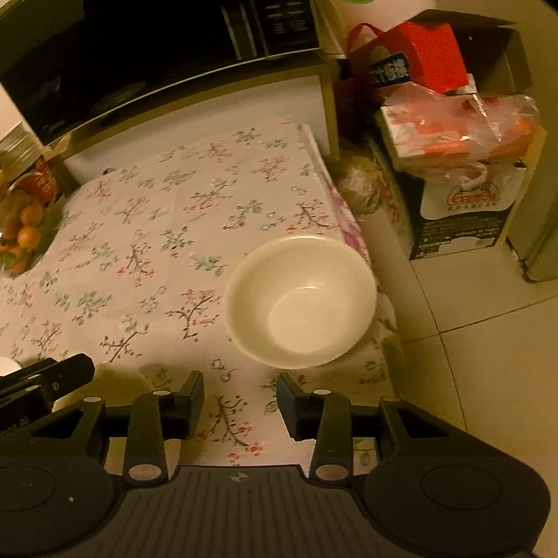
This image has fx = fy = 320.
Poking the black Midea microwave at (x=67, y=61) so it moves toward the image's vertical centre line: right or left side?
left
With x growing to the right, is centre_x minus the black Midea microwave at (x=67, y=61)'s x less than zero?
no
